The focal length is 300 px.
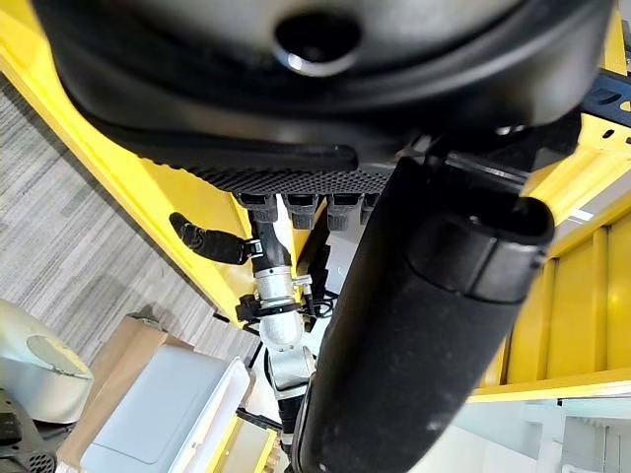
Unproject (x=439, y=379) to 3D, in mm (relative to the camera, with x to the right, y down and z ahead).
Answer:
(24, 28, 64)

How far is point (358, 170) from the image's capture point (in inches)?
2.84

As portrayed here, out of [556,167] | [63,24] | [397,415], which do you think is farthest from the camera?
[556,167]

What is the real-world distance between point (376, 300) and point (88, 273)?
1.247 meters

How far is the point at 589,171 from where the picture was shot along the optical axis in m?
0.285

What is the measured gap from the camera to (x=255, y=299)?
40.8 cm

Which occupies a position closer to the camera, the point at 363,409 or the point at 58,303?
the point at 363,409

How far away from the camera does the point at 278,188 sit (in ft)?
0.283

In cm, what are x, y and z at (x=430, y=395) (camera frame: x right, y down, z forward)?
(2.2, 3.2, 6.6)

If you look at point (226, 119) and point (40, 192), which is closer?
point (226, 119)

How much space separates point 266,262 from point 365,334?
32.9 cm

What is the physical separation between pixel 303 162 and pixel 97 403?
1.256 metres

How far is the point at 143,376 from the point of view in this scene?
39.81 inches

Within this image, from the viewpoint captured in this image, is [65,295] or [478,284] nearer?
[478,284]

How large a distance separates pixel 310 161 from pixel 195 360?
118.7 cm

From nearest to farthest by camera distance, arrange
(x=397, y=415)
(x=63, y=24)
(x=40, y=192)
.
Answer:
(x=63, y=24)
(x=397, y=415)
(x=40, y=192)

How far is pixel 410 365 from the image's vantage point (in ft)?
0.208

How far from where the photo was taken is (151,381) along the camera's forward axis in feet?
3.299

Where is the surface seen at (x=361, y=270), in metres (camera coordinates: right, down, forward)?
(0.007, 0.004, 0.066)

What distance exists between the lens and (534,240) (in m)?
0.050

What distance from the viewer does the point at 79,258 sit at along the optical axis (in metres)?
0.947

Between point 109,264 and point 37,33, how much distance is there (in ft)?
2.554
